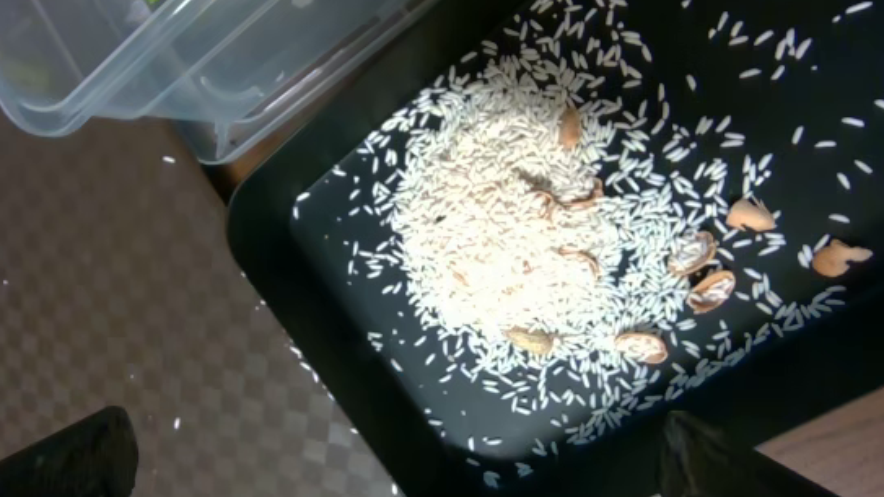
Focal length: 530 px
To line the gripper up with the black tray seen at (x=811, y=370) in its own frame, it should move 15.0 centimeters right and 4.1 centimeters down.
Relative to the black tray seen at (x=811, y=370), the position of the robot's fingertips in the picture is lower.
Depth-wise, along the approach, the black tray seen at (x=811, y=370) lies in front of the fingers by 8.3 centimeters.
